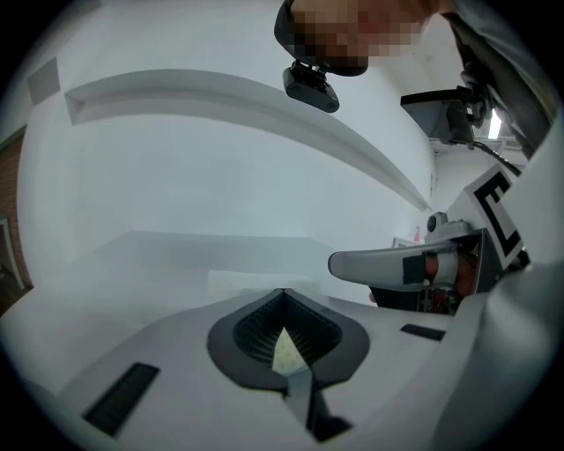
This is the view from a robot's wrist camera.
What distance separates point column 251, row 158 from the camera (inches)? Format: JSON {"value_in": 26.2}
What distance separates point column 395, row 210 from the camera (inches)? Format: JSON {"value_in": 57.0}
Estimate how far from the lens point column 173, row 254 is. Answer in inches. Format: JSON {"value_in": 17.2}
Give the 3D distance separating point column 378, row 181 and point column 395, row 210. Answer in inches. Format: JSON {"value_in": 24.2}
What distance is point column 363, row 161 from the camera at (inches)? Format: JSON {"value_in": 40.7}
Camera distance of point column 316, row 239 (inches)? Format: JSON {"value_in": 37.9}
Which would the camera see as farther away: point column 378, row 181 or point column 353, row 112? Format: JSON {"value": "point column 378, row 181"}
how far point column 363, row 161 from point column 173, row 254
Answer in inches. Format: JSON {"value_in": 58.7}
